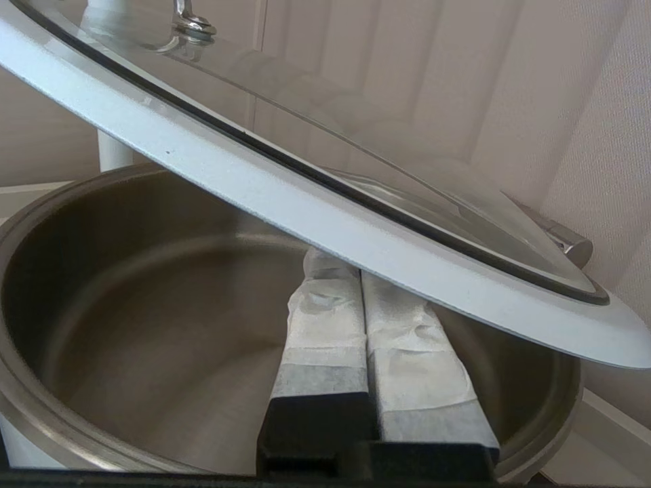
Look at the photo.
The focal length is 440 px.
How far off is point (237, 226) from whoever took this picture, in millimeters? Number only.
387

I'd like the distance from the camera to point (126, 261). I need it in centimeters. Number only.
32.5

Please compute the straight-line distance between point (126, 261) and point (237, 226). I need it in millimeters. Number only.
99

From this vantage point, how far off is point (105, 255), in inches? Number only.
12.1

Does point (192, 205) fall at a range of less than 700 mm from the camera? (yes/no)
yes

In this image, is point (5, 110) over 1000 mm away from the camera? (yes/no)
no

